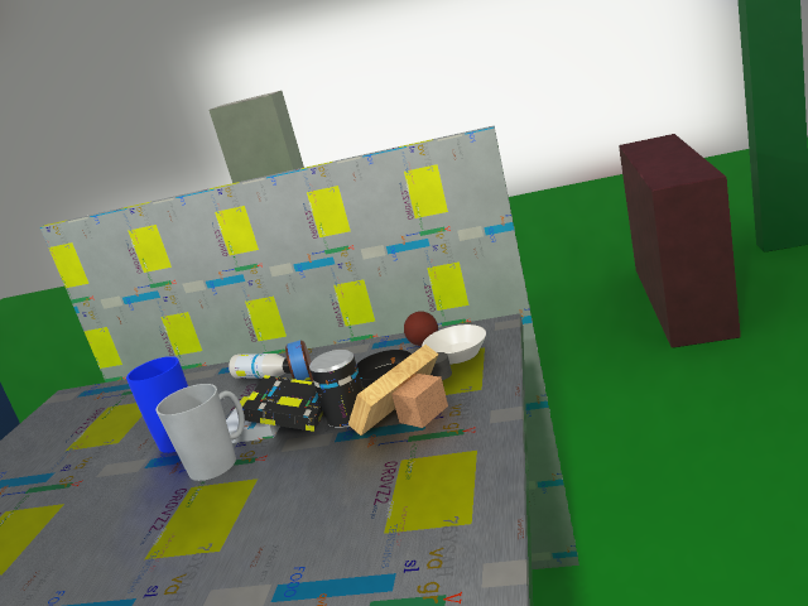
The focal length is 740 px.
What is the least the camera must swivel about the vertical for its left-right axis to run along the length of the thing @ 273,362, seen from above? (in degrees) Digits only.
25

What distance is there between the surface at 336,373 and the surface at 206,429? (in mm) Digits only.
215

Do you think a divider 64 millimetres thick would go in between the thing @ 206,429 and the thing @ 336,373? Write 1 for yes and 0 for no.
1

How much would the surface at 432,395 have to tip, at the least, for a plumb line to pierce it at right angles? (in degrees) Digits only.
89

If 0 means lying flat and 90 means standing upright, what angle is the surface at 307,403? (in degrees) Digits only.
18

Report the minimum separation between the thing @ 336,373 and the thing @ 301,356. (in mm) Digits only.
110

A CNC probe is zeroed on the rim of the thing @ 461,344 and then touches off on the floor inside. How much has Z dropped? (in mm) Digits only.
28

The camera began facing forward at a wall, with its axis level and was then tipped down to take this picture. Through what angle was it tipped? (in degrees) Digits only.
20

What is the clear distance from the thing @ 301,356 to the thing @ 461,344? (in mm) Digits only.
209

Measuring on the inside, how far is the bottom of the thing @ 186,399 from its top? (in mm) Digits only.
121

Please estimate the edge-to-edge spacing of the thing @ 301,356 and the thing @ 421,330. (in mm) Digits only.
187

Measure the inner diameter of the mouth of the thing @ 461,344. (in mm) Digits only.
115

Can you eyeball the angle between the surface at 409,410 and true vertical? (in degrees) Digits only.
0

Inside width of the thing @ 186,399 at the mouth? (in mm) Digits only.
90

